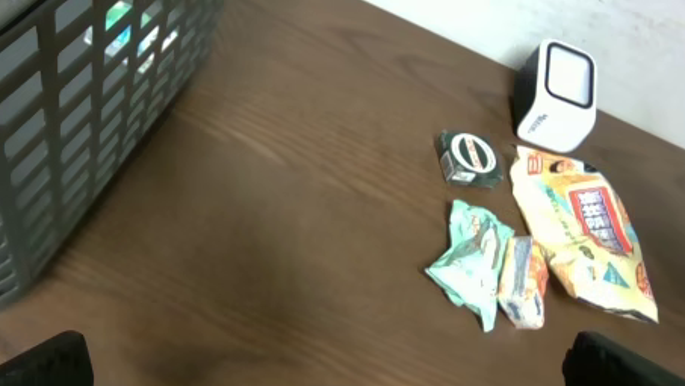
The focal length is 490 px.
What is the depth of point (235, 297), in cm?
39.7
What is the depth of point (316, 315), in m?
0.41
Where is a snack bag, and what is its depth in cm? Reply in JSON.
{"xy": [567, 200], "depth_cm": 55.2}
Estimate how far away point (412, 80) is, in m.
0.64
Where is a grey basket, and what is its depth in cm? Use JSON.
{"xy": [12, 76], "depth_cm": 17.8}
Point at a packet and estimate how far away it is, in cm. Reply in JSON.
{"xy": [466, 268], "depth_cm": 44.5}
